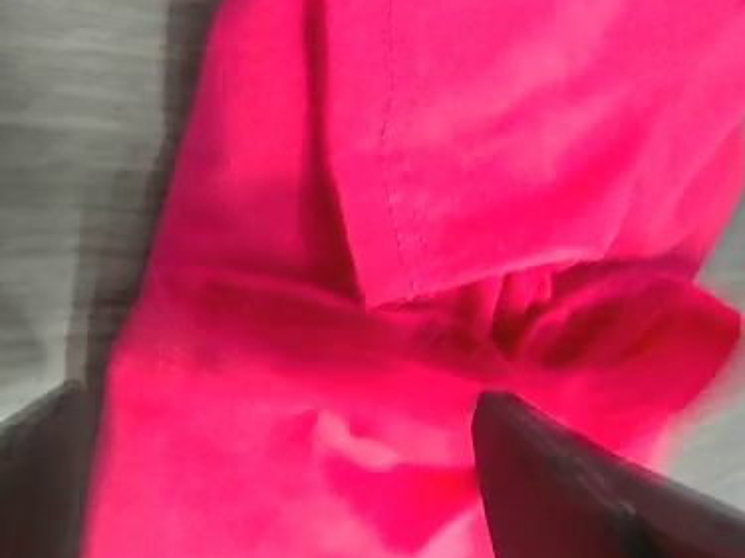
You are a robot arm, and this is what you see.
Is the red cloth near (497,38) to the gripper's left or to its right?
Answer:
right
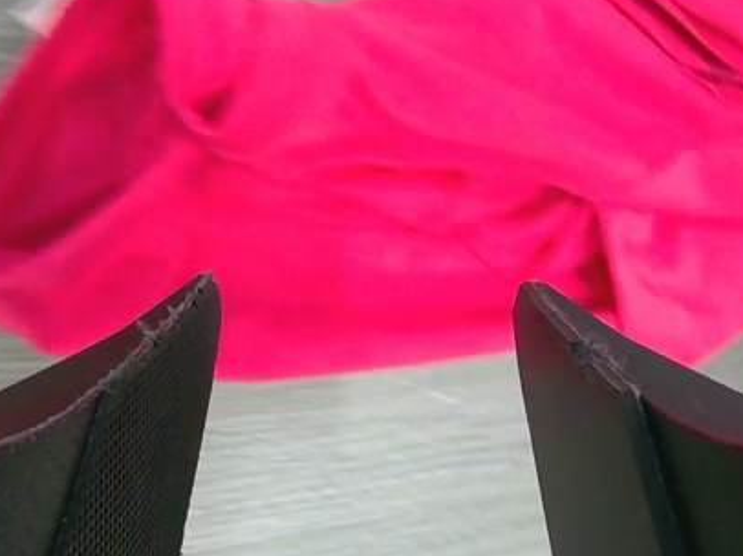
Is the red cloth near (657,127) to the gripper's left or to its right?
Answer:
right
